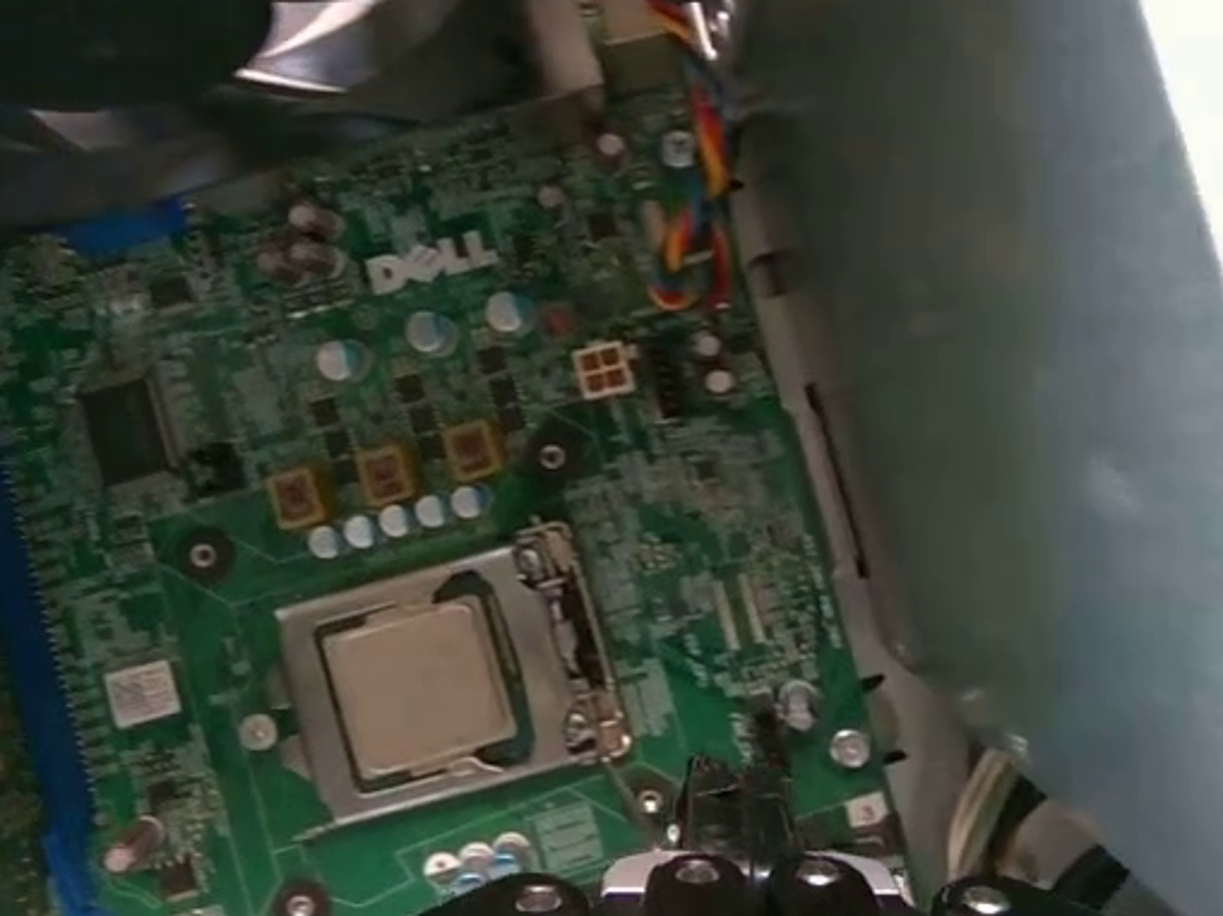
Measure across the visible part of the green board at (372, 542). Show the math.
Physical size: about 16.0 cm
Edge pixels: (49, 616), (796, 446)
Size in pixels = sqrt((796 - 49)^2 + (616 - 446)^2) = 766 px
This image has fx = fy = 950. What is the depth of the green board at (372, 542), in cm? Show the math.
Distance = focal length * physical size / size in pixels = 950 * 16.0 / 766 = 19.8 cm
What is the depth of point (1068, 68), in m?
0.076
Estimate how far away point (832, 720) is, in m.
0.203
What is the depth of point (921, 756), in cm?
21.2
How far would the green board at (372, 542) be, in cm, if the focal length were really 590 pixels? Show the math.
Distance = focal length * physical size / size in pixels = 590 * 16.0 / 766 = 12.3 cm
